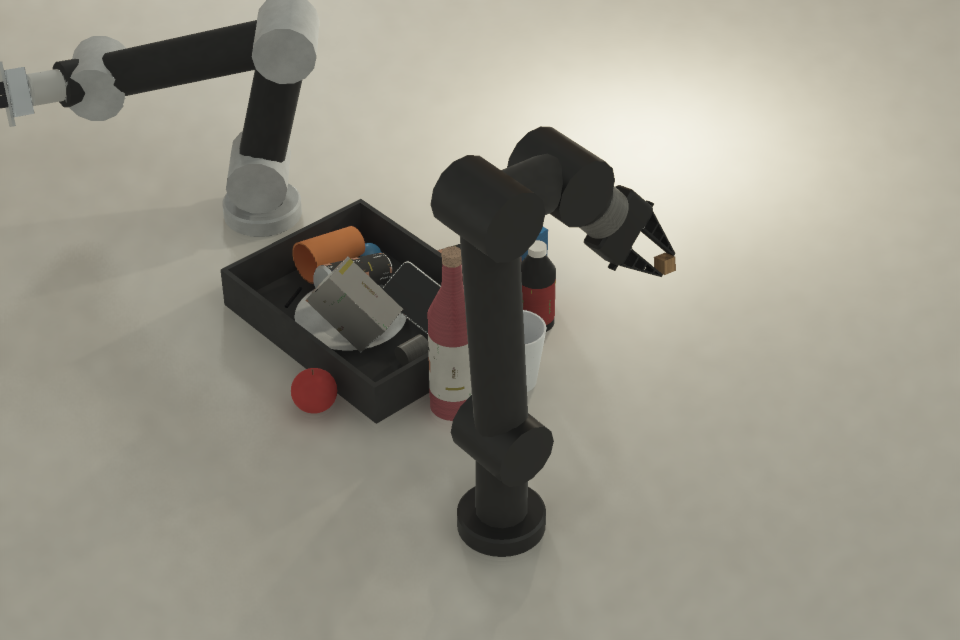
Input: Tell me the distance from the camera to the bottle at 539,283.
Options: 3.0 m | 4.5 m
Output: 3.0 m
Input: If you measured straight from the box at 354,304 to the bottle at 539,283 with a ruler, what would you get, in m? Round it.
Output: 0.3 m.
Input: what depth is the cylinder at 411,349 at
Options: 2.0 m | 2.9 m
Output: 2.9 m
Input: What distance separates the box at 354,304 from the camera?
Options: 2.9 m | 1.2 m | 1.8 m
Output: 2.9 m
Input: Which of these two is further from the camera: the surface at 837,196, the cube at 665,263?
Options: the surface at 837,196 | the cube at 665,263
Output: the surface at 837,196
